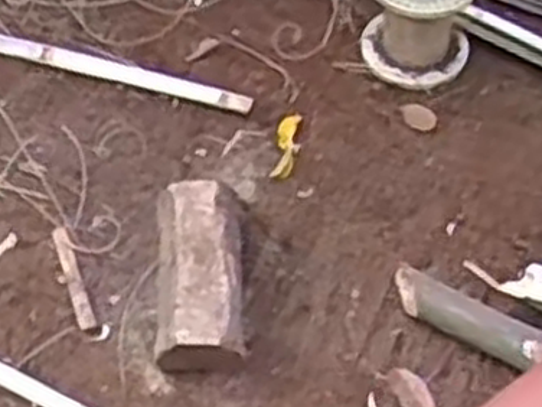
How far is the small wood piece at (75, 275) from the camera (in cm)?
177.8
